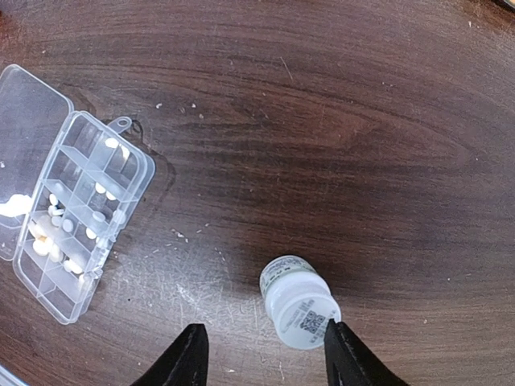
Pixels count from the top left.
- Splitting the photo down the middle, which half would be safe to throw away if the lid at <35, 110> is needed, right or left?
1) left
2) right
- 2
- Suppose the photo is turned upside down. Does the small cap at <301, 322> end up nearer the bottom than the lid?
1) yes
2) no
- 2
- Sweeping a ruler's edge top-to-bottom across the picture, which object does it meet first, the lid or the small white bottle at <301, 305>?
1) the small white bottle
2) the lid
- 2
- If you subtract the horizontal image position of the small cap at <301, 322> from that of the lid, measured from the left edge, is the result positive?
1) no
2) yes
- 1
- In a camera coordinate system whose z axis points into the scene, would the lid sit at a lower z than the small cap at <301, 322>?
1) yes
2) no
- 2
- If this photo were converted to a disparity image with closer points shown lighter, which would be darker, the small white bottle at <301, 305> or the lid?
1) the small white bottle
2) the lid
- 2
